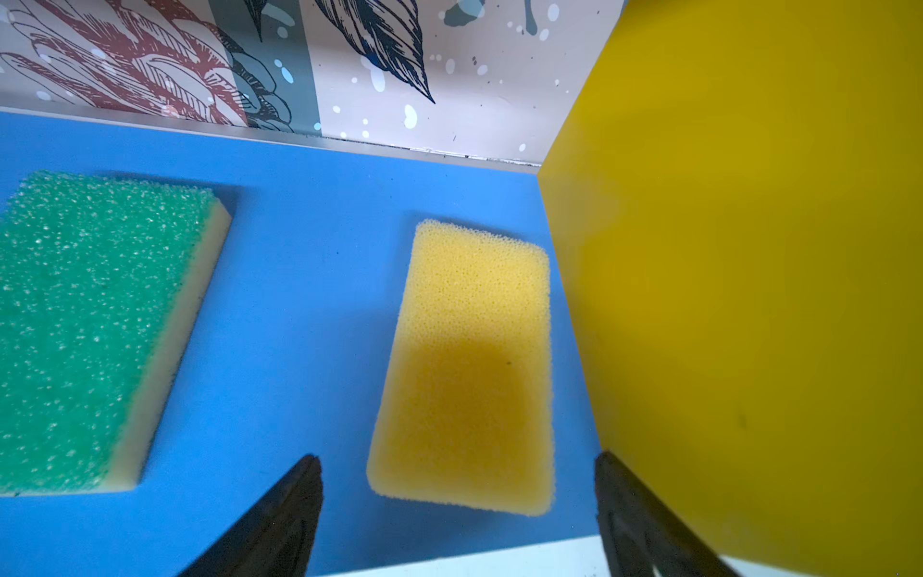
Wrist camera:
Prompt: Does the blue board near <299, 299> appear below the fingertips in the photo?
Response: No.

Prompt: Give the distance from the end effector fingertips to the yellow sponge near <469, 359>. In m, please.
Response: Roughly 0.048 m.

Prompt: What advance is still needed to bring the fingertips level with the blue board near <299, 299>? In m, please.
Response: Looks like 0.077 m.

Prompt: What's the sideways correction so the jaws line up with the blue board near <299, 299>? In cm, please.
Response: 7.6 cm left, roughly.

